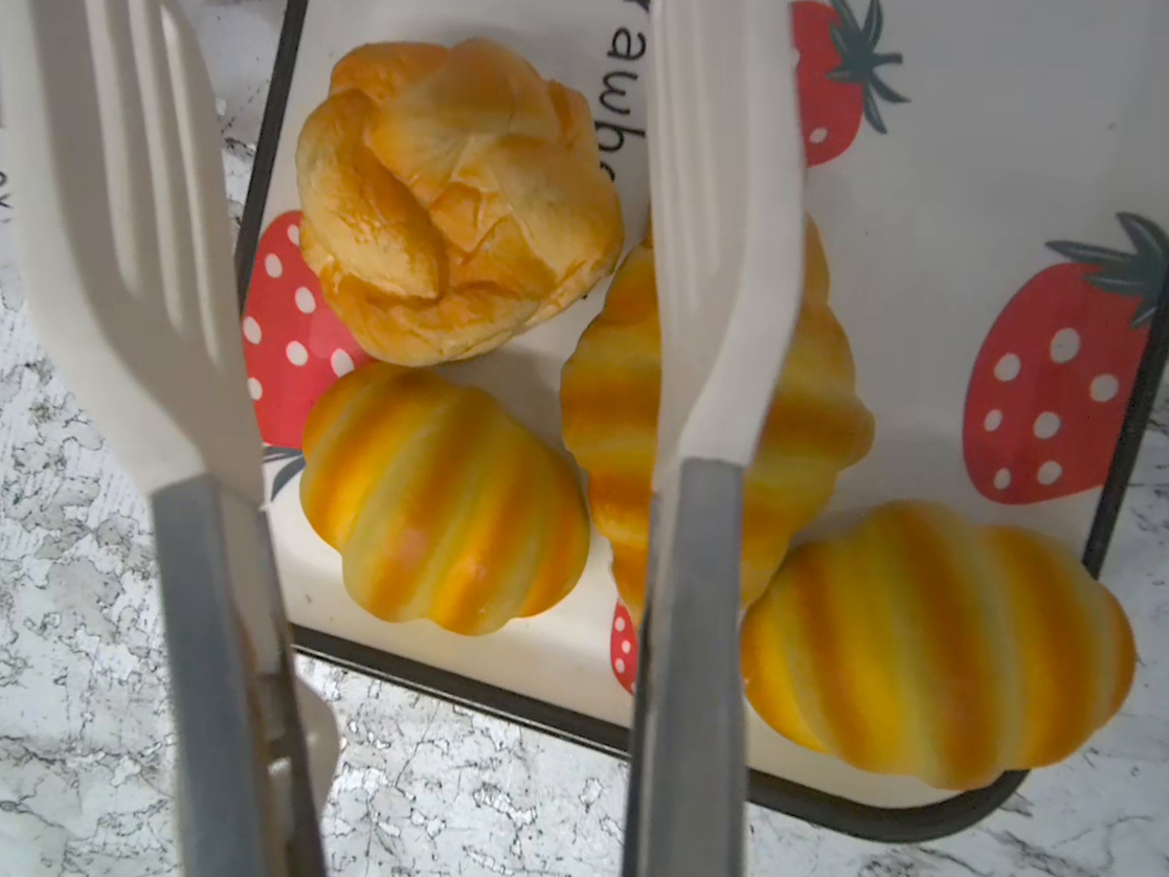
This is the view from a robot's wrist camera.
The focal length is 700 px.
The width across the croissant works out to 8.5 cm.
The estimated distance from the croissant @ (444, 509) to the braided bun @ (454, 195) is 7.8 cm.
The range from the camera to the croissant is 18.4 cm.
